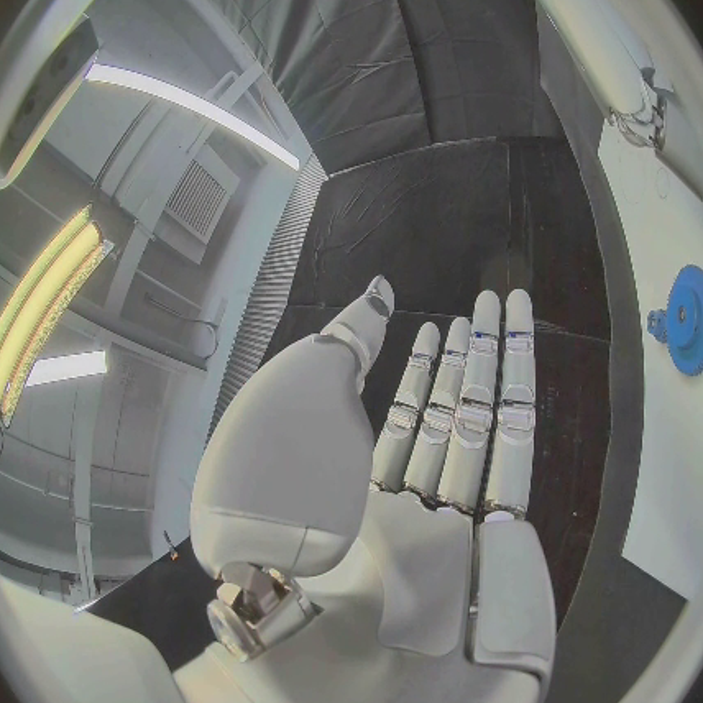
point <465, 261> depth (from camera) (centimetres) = 73.0
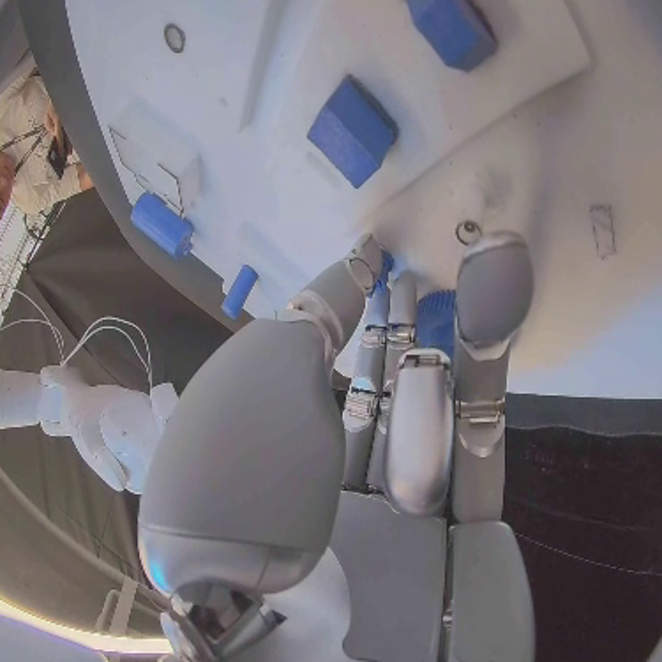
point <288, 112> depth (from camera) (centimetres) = 8.2
